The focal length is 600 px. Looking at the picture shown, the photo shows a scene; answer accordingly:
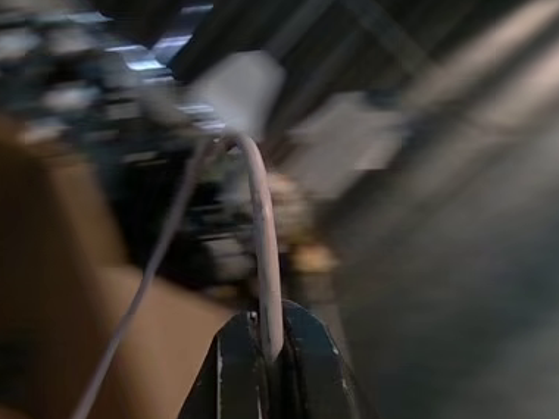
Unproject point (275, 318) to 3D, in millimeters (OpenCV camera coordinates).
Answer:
(-1, 17, 92)

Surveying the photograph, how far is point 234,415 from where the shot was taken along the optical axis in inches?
2.84

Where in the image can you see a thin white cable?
[262, 246]

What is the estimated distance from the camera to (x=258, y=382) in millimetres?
78

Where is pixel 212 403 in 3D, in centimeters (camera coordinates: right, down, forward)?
(-0.9, 2.5, 7.4)

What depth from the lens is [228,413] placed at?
72 millimetres

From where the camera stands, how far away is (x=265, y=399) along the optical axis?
0.250 ft

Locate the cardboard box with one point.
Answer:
(22,272)

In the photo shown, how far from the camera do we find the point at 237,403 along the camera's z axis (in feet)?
0.243

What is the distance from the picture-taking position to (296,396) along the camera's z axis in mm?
77

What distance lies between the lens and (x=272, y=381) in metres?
0.082

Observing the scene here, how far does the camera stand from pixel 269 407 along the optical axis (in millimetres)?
78
